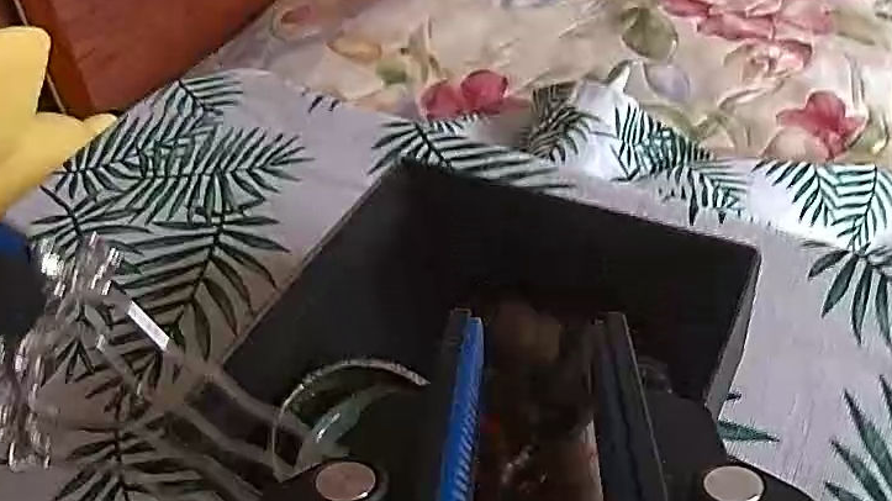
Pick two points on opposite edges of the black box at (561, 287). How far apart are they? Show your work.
Actual size ≈ 14.0 cm
Edges: (292, 282), (753, 291)
Size in the image = √((753 - 292)² + (291 - 282)²) = 461 px
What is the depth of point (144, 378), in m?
0.263
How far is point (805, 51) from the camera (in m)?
0.916
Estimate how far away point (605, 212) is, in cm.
23.2
